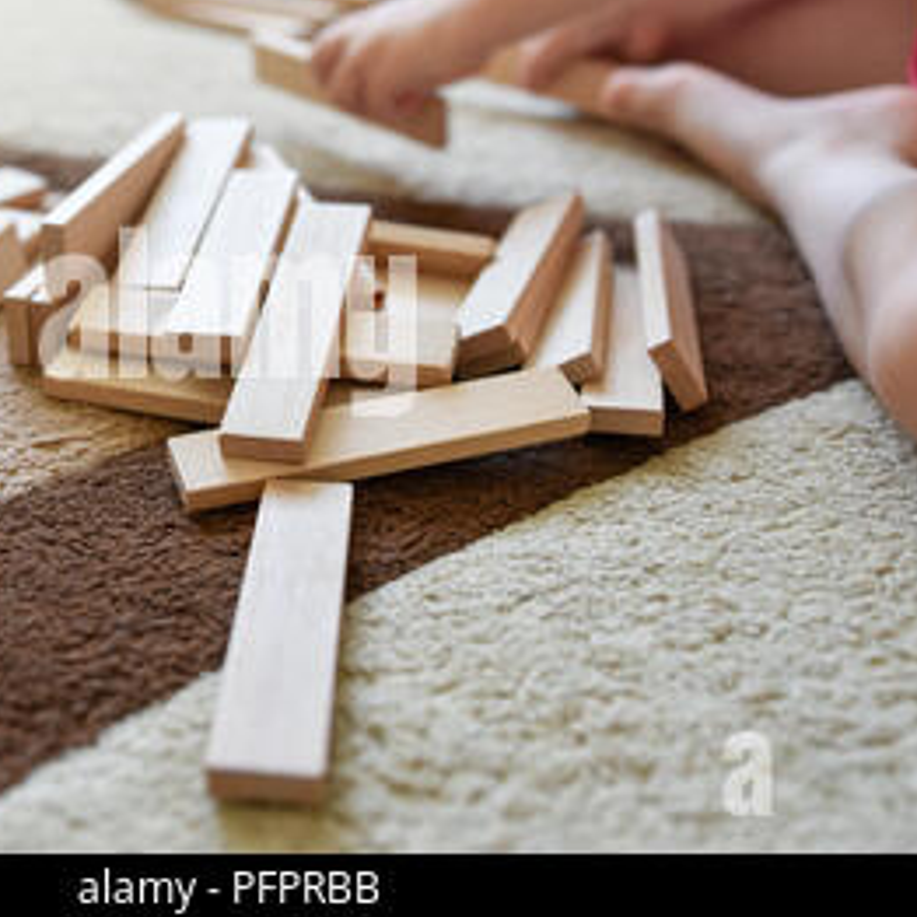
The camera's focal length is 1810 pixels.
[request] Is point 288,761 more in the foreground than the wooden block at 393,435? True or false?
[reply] true
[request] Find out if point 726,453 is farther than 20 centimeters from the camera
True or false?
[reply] true
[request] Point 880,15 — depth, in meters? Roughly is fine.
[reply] Looks like 0.42 meters.
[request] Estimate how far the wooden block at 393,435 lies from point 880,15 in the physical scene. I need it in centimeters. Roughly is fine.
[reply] 19 centimeters
